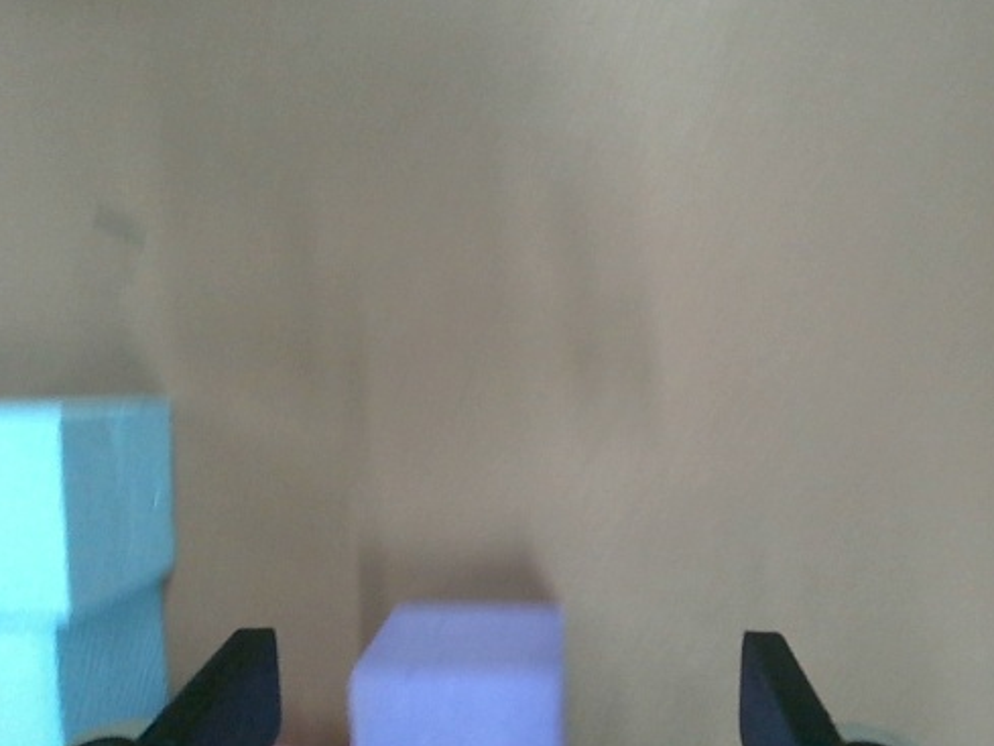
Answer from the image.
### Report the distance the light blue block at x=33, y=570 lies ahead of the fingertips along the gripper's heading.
5.7 cm

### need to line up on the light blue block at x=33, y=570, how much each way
Left: 13.9 cm and up: 0.5 cm

